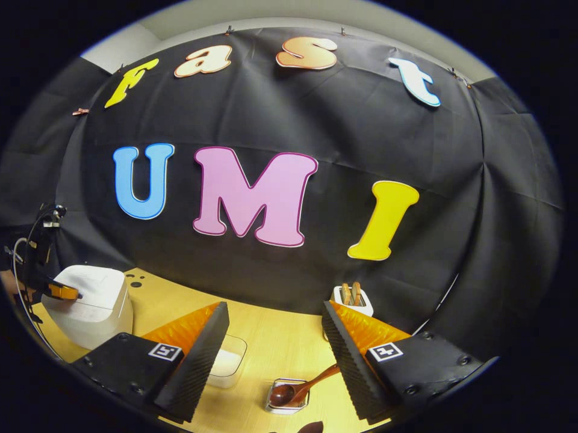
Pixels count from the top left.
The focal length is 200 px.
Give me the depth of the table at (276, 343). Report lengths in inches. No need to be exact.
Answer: It's about 19 in away.
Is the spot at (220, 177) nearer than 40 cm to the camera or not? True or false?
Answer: False.
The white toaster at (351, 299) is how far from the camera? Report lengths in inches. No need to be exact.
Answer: The white toaster at (351, 299) sits about 23 in away.
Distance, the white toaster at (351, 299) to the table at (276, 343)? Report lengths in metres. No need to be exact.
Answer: That's roughly 0.30 m.
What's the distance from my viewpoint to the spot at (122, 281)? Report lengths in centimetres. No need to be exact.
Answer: Estimated at 35 cm.
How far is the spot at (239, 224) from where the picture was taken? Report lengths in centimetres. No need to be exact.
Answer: It's about 57 cm away.
